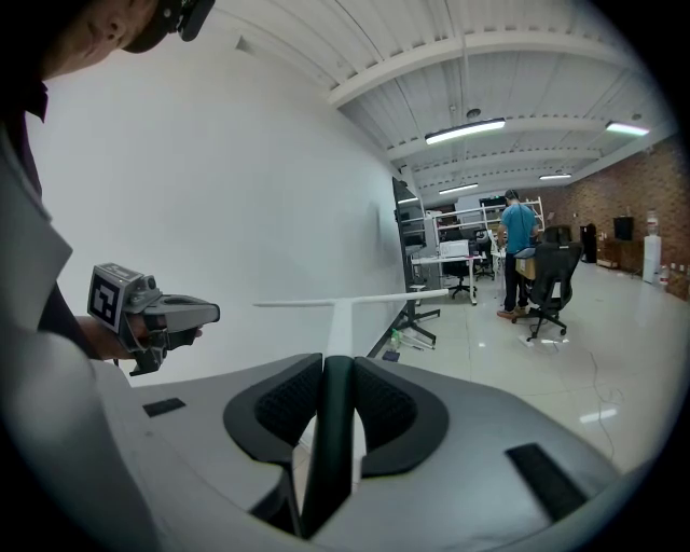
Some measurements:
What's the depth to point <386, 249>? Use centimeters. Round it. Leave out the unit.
200
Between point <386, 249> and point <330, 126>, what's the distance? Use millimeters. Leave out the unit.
1486
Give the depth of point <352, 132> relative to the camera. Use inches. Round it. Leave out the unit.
61
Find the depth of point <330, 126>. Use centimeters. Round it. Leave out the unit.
122
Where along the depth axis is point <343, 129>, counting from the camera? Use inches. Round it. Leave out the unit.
55
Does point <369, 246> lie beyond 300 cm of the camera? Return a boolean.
false
